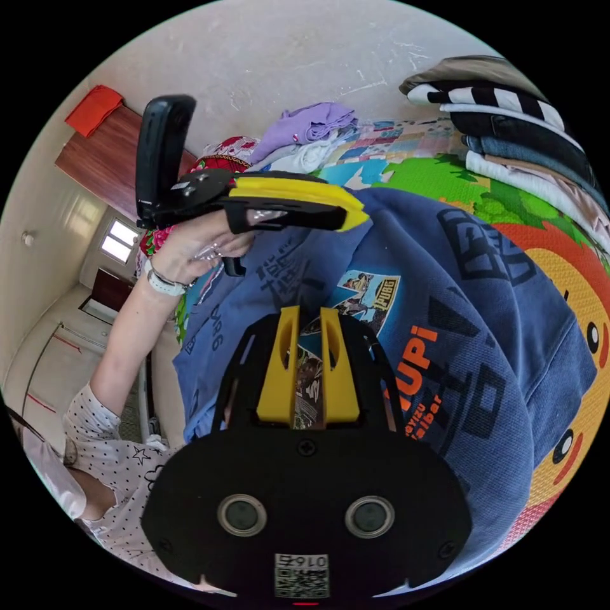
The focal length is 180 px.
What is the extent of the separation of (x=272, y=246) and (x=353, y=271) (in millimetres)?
179

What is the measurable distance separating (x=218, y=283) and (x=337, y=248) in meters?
0.342

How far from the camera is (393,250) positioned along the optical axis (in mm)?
175

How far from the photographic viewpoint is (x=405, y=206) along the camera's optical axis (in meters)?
0.180

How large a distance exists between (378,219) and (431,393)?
20.5 centimetres

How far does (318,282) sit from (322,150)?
473mm

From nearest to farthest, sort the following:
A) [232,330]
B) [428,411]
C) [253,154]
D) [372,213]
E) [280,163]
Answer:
[428,411] < [372,213] < [232,330] < [280,163] < [253,154]

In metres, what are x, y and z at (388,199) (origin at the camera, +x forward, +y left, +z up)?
(0.201, -0.110, 0.148)

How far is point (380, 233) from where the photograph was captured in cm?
19.6

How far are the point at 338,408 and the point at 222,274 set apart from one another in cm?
47.0

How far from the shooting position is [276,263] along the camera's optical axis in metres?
0.291

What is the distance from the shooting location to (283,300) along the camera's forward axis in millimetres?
241

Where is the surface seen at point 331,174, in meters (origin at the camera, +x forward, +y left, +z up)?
(0.376, -0.062, 0.343)

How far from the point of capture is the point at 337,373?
0.242 ft

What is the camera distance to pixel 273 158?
44.7 cm

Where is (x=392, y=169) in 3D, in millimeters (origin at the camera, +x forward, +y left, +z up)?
(263, -167, 275)

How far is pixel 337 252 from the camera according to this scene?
21.7 cm

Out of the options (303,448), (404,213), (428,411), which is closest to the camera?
(303,448)

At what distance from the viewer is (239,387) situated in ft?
0.221

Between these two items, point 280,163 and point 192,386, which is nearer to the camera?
point 192,386

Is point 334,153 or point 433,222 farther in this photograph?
point 334,153

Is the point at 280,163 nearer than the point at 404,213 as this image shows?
No

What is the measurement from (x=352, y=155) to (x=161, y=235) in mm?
935
